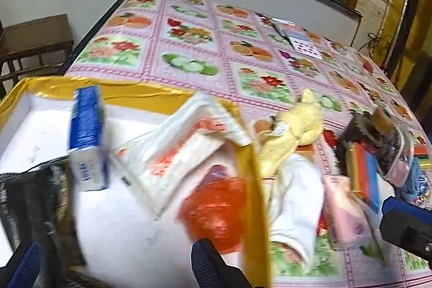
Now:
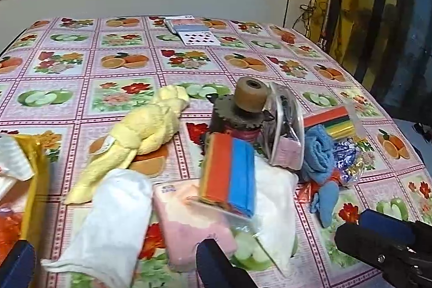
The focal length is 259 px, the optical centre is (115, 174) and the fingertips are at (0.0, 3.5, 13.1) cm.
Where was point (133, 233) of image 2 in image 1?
[314, 213]
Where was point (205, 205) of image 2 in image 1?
[357, 199]
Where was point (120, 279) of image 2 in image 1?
[309, 251]
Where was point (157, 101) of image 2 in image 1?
[307, 101]
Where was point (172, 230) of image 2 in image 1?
[340, 214]
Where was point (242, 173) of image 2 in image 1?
[374, 180]
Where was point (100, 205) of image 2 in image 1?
[294, 183]
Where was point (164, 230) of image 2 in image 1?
[334, 214]
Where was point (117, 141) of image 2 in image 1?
[291, 129]
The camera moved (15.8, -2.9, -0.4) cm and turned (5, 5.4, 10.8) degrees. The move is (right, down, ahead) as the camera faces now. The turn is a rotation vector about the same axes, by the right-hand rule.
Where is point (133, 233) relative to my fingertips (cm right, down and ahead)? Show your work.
In image 1: (314, 213)
Lens distortion: too large to triangulate
Estimated depth ≈ 20.5 cm
Right of the camera = (x - centre x) × depth / focal length = (133 - 115) × 20.5 / 259 = 1.4 cm
Down from the camera = (y - centre y) × depth / focal length = (233 - 174) × 20.5 / 259 = 4.7 cm
From the fingertips = (right, down, depth) - fingertips = (1.4, 4.7, 20.5) - (0.0, 3.5, 13.1) = (1.4, 1.2, 7.4) cm
Between the fingers? no
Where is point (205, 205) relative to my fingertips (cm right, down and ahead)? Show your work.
In image 1: (357, 199)
Lens distortion: too large to triangulate
Estimated depth ≈ 19.8 cm
Right of the camera ≈ 7.3 cm
Down from the camera ≈ 2.5 cm
From the fingertips = (right, down, depth) - fingertips = (7.3, 2.5, 19.8) - (0.0, 3.5, 13.1) = (7.3, -1.0, 6.7) cm
Between the fingers? no
